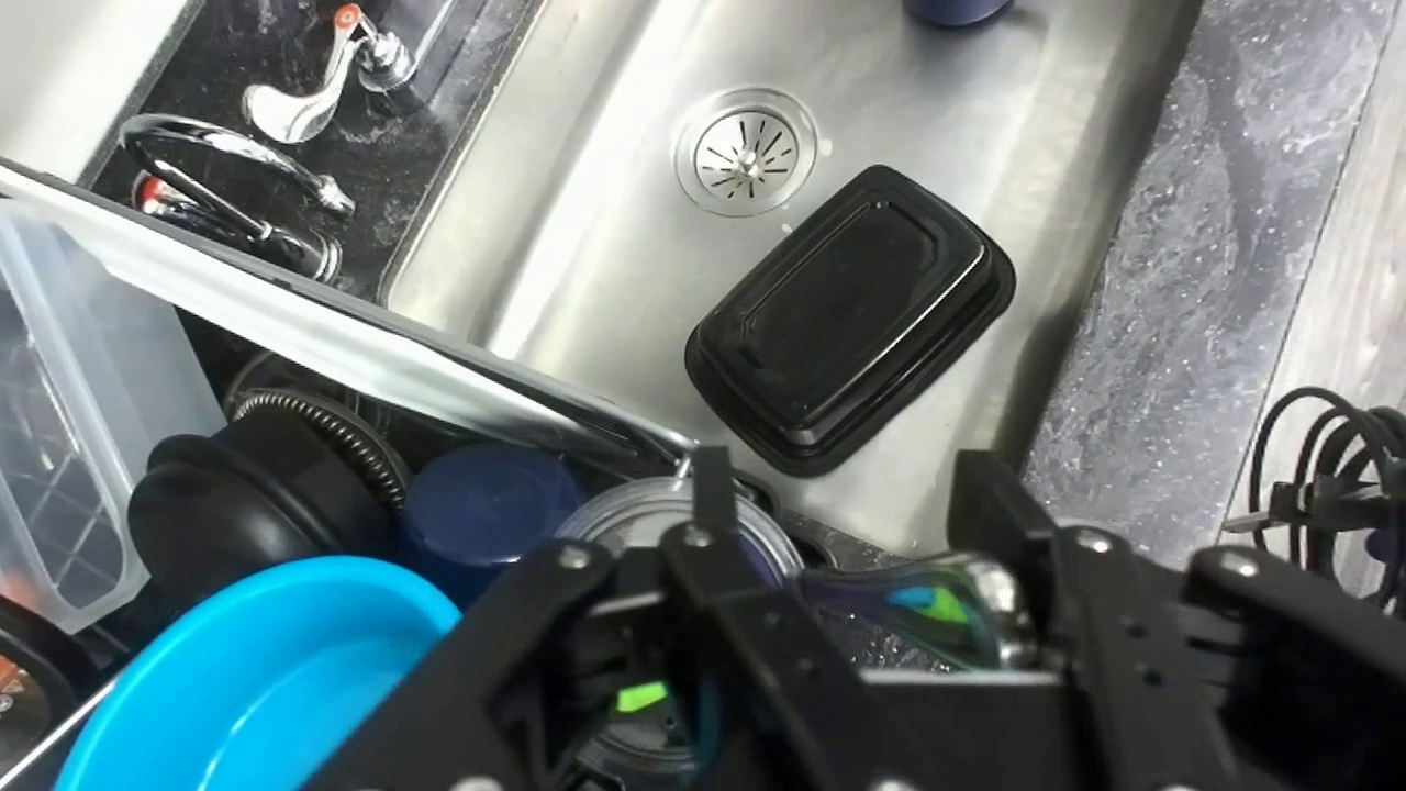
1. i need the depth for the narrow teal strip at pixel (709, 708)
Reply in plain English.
About 106 millimeters from the camera.
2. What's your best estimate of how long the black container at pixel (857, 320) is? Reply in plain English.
I'd guess 222 millimeters.
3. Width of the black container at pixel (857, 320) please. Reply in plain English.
153 millimeters or so.
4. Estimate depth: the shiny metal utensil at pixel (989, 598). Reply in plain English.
140 millimeters, roughly.
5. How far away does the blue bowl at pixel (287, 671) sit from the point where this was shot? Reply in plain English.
Somewhere near 246 millimeters.
